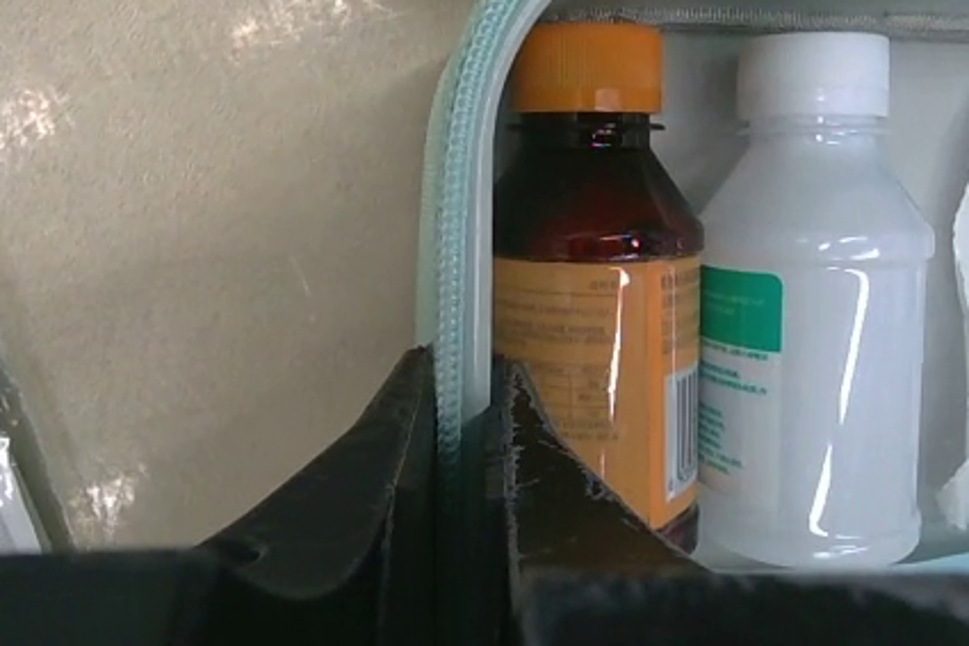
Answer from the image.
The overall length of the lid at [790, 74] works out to 28 millimeters.
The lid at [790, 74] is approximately 16 millimeters in width.
